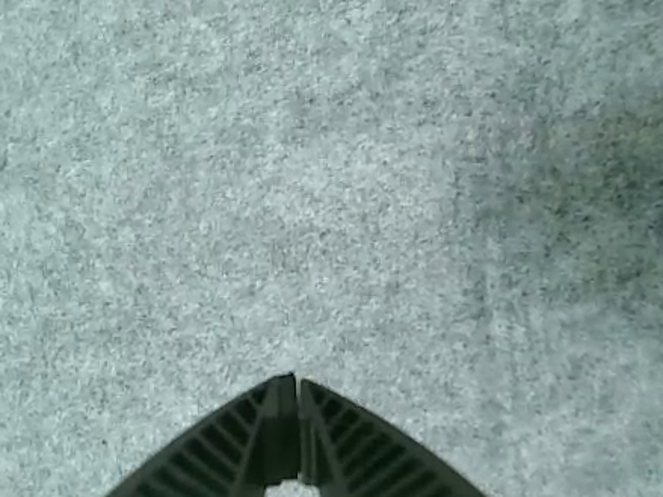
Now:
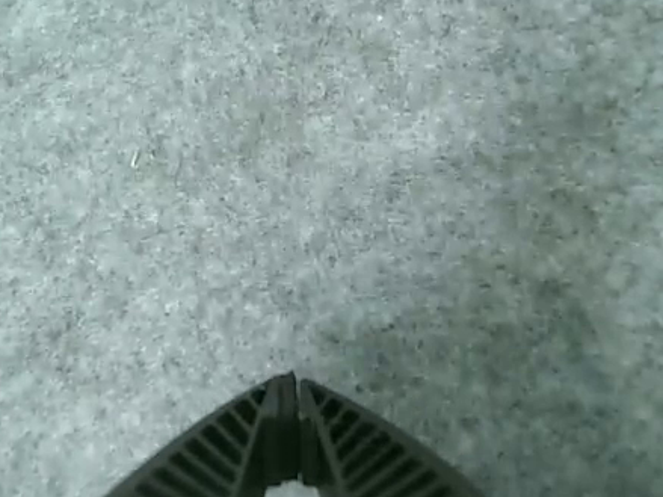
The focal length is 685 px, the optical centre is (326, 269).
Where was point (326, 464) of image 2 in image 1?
on the gripper
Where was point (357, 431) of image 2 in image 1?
on the gripper
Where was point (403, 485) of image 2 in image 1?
on the gripper
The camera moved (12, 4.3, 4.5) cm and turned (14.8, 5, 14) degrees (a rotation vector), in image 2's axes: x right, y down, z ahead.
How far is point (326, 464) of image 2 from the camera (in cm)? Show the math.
Same point in image 1: it moves with the camera, so can't triangulate
Depth ≈ 10.8 cm
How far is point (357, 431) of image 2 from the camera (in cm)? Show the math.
Same point in image 1: it moves with the camera, so can't triangulate
Depth ≈ 11.3 cm
